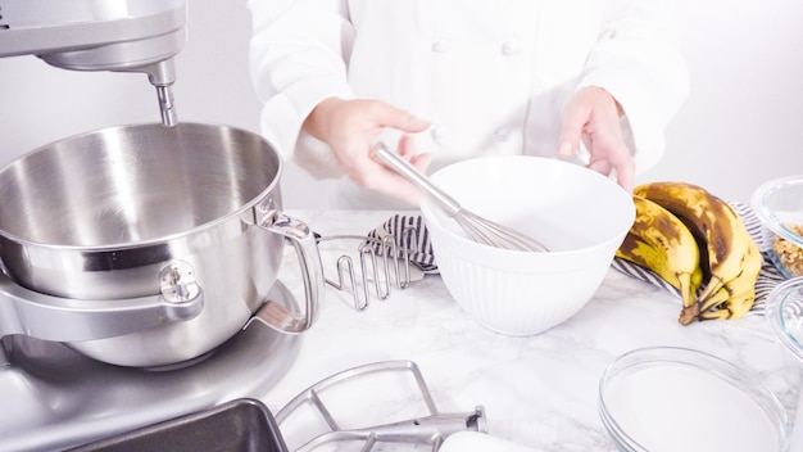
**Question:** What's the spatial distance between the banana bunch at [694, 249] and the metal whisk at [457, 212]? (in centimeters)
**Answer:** 26.4 centimeters

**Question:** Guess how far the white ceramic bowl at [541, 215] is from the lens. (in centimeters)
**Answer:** 119.7 centimeters

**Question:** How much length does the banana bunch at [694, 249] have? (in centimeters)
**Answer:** 18.0 centimeters

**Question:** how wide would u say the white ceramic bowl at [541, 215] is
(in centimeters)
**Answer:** 21.5 centimeters

